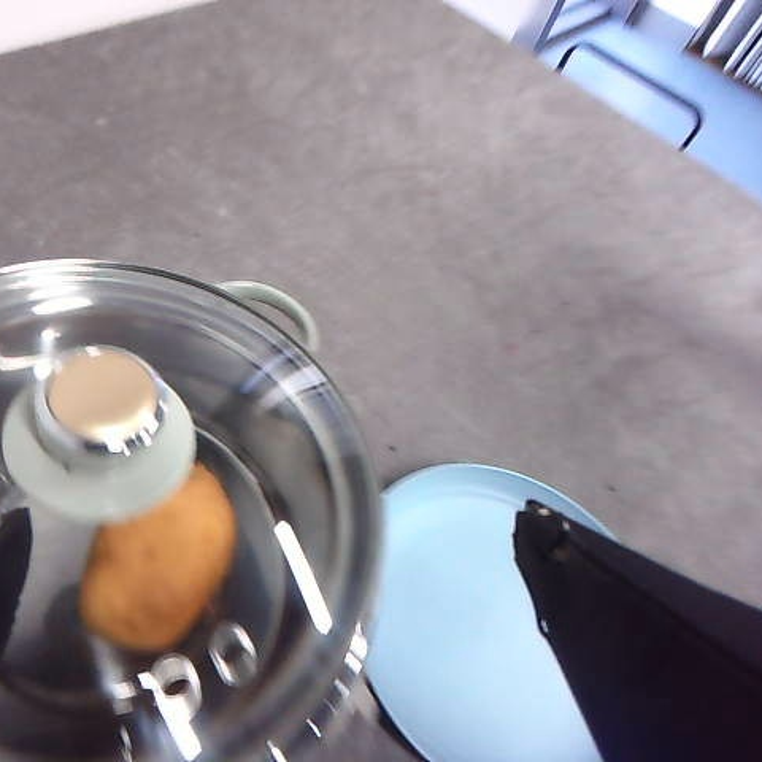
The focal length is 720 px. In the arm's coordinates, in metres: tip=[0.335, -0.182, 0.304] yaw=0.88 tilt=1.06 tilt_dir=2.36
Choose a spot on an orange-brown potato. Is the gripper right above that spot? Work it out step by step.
Orange-brown potato: pixel (157, 567)
Spot straight below the gripper: (201, 751)
Gap right in the image ≈ -0.023 m
Gap up in the image ≈ 0.075 m
Image right, in the arm's axes = (cos(yaw), sin(yaw)) = (cos(0.88), sin(0.88)) = (0.637, 0.771)
Image up, in the arm's axes = (-sin(yaw), cos(yaw)) = (-0.771, 0.637)
Move = gap right × image right + gap up × image up = -0.023 × (0.637, 0.771) + 0.075 × (-0.771, 0.637) = (-0.072, 0.030) m
Target = tip + move = (0.335, -0.182) + (-0.072, 0.030) = (0.263, -0.152) m
Distance to move = √((-0.072)² + 0.030²) = 0.078 m
Lined up (within 0.02 m)? 0.078 ≥ 0.02, so no
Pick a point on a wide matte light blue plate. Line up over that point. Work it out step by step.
Wide matte light blue plate: pixel (467, 678)
Spot straight below the gripper: (201, 751)
Gap right in the image ≈ 0.159 m
Gap up in the image ≈ 0.072 m
Image right, in the arm's axes = (cos(yaw), sin(yaw)) = (cos(0.88), sin(0.88)) = (0.637, 0.771)
Image up, in the arm's axes = (-sin(yaw), cos(yaw)) = (-0.771, 0.637)
Move = gap right × image right + gap up × image up = 0.159 × (0.637, 0.771) + 0.072 × (-0.771, 0.637) = (0.046, 0.168) m
Target = tip + move = (0.335, -0.182) + (0.046, 0.168) = (0.381, -0.014) m
Distance to move = √(0.046² + 0.168²) = 0.174 m
Lined up before the move (within 0.02 m)? 0.174 ≥ 0.02, so no
